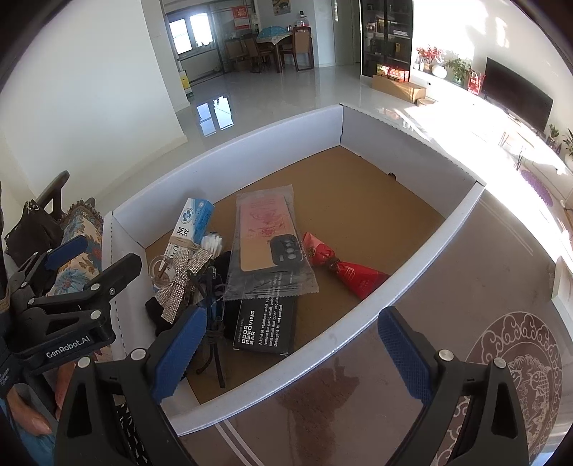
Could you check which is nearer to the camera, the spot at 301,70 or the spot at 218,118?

spot at 218,118

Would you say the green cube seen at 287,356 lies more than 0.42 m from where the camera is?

no green cube in this image

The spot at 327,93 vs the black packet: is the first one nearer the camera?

nope

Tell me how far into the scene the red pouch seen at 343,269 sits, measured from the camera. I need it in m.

0.27

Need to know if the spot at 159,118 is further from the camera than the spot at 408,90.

nope

